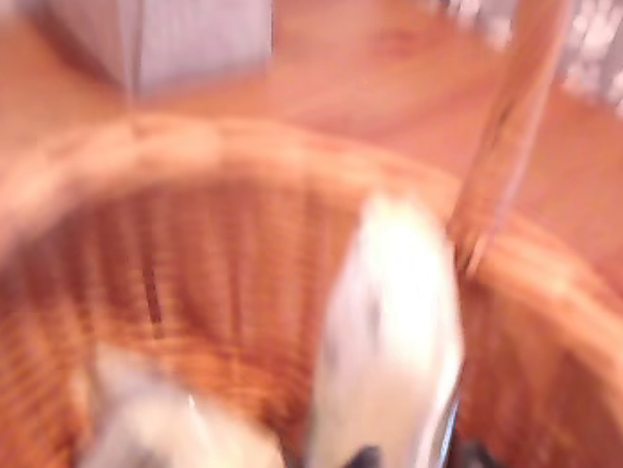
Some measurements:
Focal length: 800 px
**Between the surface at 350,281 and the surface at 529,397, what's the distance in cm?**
A string stretched from the surface at 350,281 to the surface at 529,397 would measure 6.6 centimetres.

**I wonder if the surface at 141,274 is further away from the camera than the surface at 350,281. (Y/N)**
Y

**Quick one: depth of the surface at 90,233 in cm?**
In camera coordinates, the surface at 90,233 has a depth of 26.1 centimetres.

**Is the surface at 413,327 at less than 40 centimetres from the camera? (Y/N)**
Y

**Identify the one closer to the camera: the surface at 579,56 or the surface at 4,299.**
Of the surface at 579,56 and the surface at 4,299, nearest the camera position is the surface at 4,299.

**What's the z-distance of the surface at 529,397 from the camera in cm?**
The scene depth at the surface at 529,397 is 22.8 centimetres.

